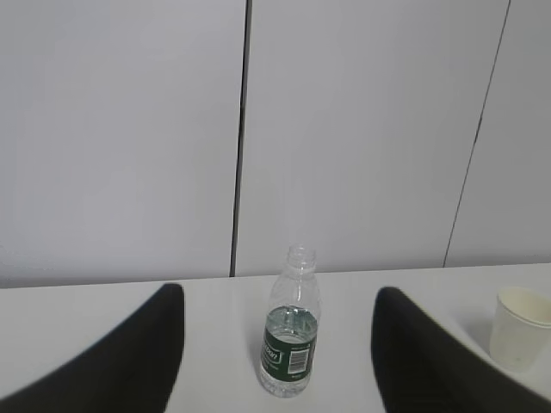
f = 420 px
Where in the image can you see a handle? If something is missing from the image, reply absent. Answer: absent
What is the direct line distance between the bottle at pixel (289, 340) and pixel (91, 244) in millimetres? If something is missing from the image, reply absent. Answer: 349 mm.
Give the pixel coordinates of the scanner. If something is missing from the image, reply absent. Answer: absent
